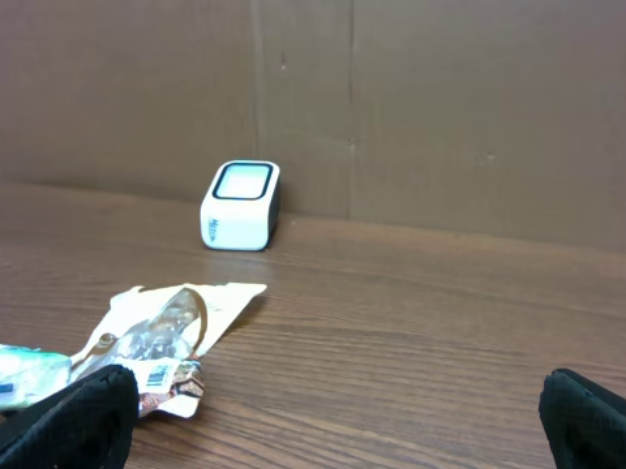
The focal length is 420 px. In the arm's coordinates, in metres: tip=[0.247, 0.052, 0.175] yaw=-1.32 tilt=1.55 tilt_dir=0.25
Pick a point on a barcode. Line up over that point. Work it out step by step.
Barcode: at (158, 373)
Spot straight below the gripper: below the image
Offset right in the image ≈ -0.131 m
Offset up in the image ≈ 0.160 m
Image right, in the arm's axes = (cos(yaw), sin(yaw)) = (cos(-1.32), sin(-1.32)) = (0.248, -0.969)
Image up, in the arm's axes = (-sin(yaw), cos(yaw)) = (0.969, 0.248)
Move = offset right · image right + offset up · image up = -0.131 · (0.248, -0.969) + 0.160 · (0.969, 0.248) = (0.123, 0.167) m
New position = tip + move = (0.247, 0.052) + (0.123, 0.167) = (0.370, 0.219) m
Length of the move = √(0.123² + 0.167²) = 0.207 m
Lined up to begin with (within 0.02 m)? 0.207 ≥ 0.02, so no
